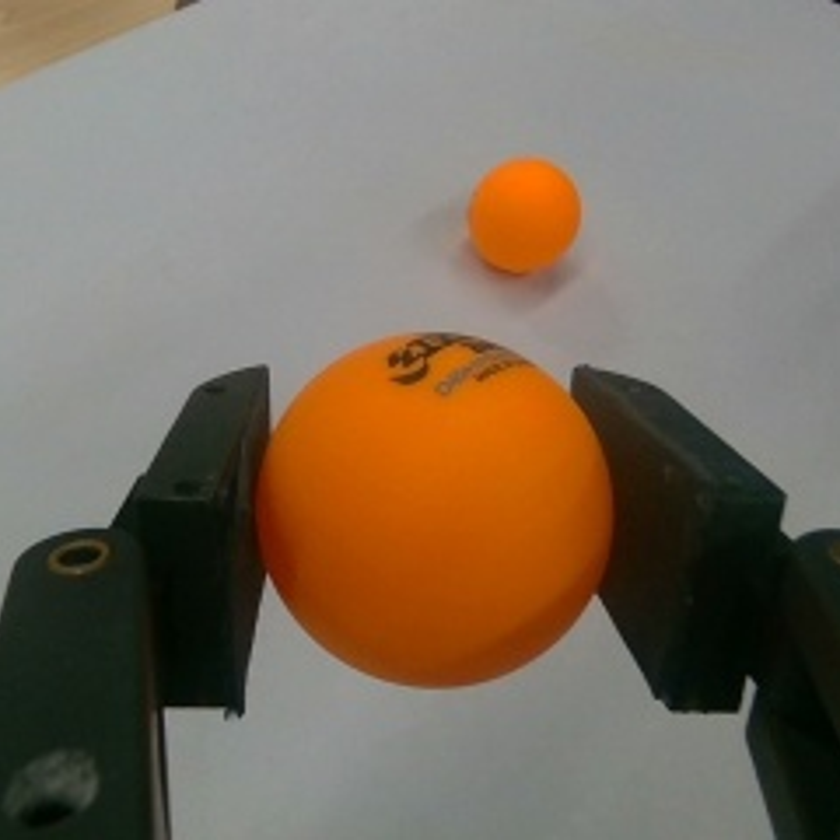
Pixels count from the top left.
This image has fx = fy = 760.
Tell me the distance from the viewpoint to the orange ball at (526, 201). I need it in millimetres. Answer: 262 mm
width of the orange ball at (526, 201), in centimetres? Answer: 3.8 cm
